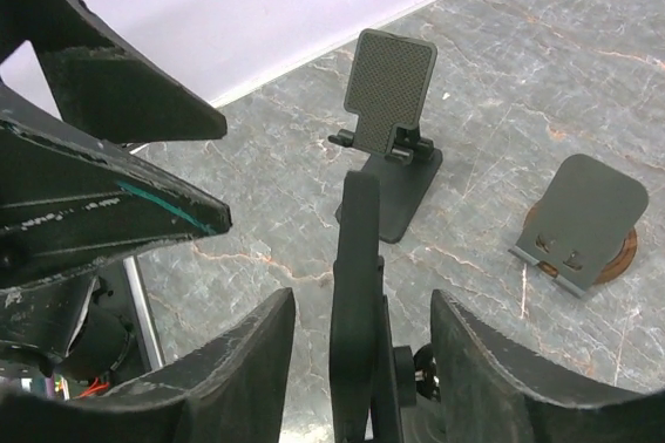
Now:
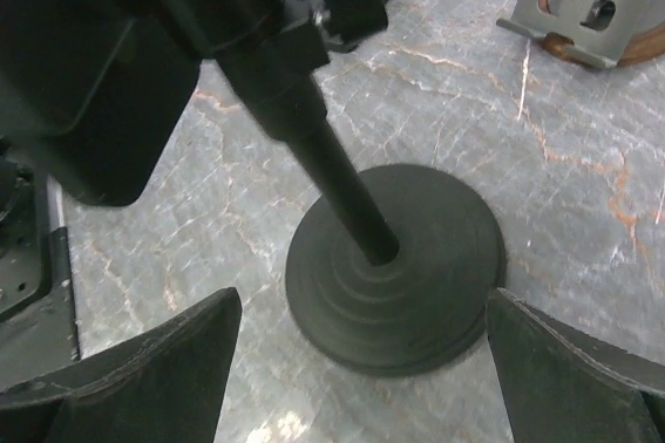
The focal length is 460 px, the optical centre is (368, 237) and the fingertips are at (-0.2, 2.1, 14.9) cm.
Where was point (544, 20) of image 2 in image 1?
[538, 252]
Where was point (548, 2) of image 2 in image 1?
[541, 242]
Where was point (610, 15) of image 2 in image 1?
[583, 263]
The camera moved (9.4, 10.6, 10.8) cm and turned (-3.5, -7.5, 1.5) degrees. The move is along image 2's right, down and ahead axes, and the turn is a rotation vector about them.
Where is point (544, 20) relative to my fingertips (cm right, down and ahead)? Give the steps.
Same point in image 1: (538, 252)
Lens distortion: small
Corrected for the turn = (538, 252) rotated by (3.5, 7.5, -1.5) degrees = (610, 218)
Shift in y = 218 − 20 = 198 px
Pixels from centre = 218 − 237 = -19 px
Depth = (focal length × move down − pixels from centre × move ahead) / shift = (460 × 10.6 − (-19) × 10.8) / 198 = (4876 − (-205.2)) / 198 = 5081.2 / 198 = 25.7 cm
Right of the camera ≈ 10.0 cm
Down from the camera ≈ -12.3 cm
Offset = (right, down, depth) − fingertips = (10.0, -12.3, 25.7) − (-0.2, 2.1, 14.9) = (10.2, -14.4, 10.8) cm
Would the fingertips close on that exact spot? no
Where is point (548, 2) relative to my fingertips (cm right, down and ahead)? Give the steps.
Same point in image 1: (541, 242)
Lens distortion: small
Corrected for the turn = (541, 242) rotated by (3.5, 7.5, -1.5) degrees = (614, 208)
Shift in y = 208 − 2 = 206 px
Pixels from centre = 208 − 237 = -29 px
Depth = (focal length × move down − pixels from centre × move ahead) / shift = (460 × 10.6 − (-29) × 10.8) / 206 = (4876 − (-313.2)) / 206 = 5189.2 / 206 = 25.2 cm
Right of the camera ≈ 10.0 cm
Down from the camera ≈ -13.0 cm
Offset = (right, down, depth) − fingertips = (10.0, -13.0, 25.2) − (-0.2, 2.1, 14.9) = (10.2, -15.1, 10.3) cm
Would the fingertips close on that exact spot? no
